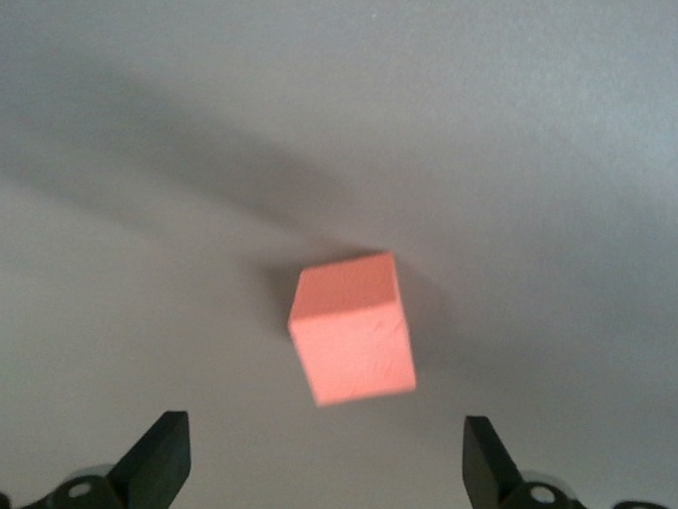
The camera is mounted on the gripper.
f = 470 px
From the viewpoint of this photo, the block at (353, 329) is 249 mm away.
From the viewpoint of this photo, point (186, 207) is 283 mm away.
From the viewpoint of this photo, point (469, 359) is 320 mm away.
From the viewpoint of this photo, point (11, 307) is 325 mm away.
From the viewpoint of this photo, point (336, 262) is 294 mm away.
From the viewpoint of this photo, point (223, 75) is 249 mm away.
